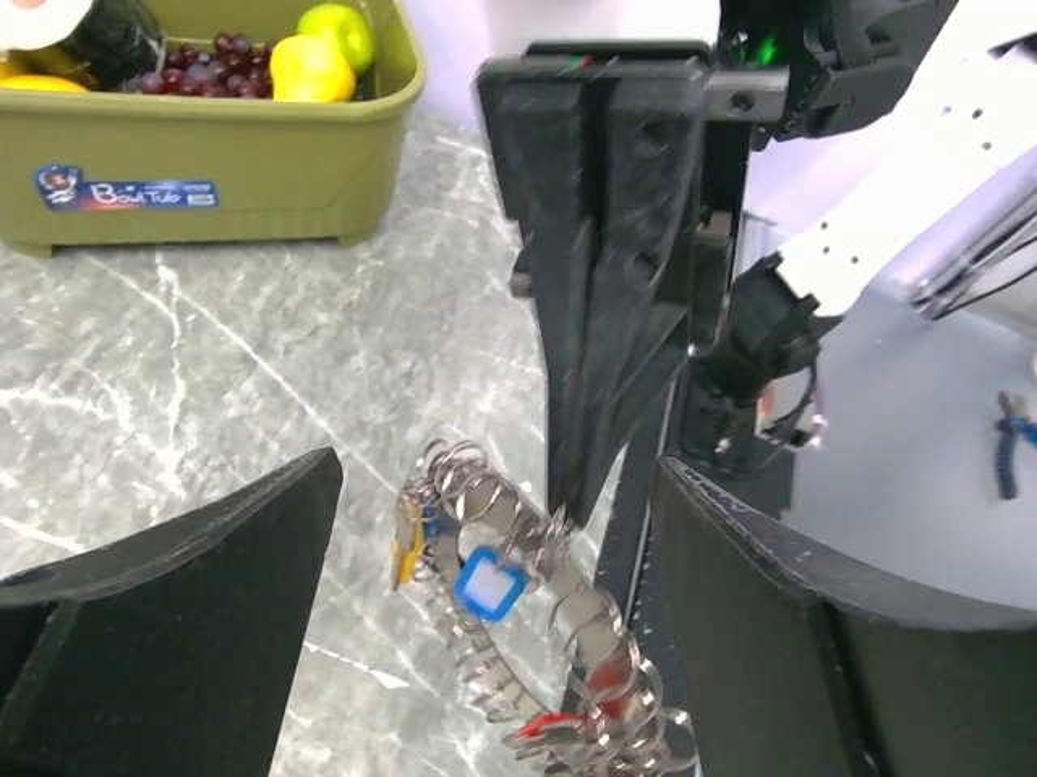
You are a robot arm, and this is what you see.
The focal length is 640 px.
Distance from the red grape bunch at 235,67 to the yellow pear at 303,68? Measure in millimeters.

Measured in 3D, the distance from the yellow pear at 303,68 to the red grape bunch at 235,67 is 113 mm.

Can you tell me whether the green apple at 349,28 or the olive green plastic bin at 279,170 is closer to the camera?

Of the green apple at 349,28 and the olive green plastic bin at 279,170, the camera is closer to the olive green plastic bin.

